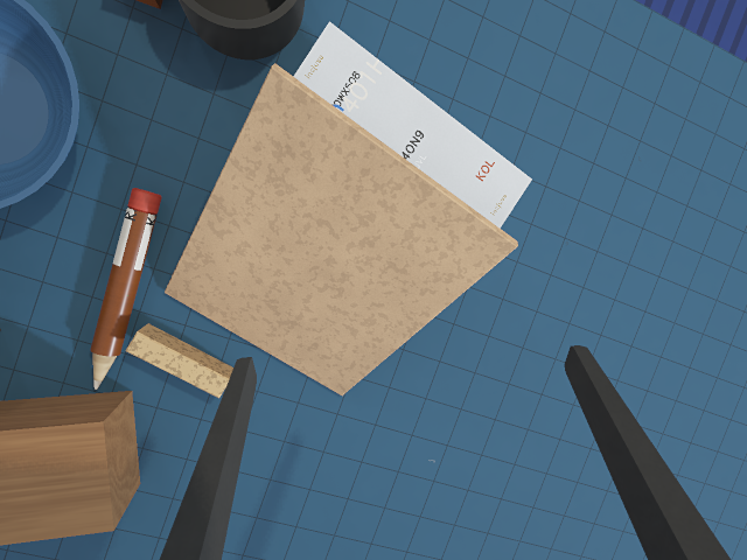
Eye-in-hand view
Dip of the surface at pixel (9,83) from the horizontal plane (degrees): 0°
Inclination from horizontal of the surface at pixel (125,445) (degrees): 90°
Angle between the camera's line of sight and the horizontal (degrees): 78°
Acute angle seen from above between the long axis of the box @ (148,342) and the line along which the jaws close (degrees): 34°
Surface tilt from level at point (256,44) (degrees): 90°
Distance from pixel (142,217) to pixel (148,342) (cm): 6 centimetres
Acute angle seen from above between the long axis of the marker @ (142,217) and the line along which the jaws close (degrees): 71°
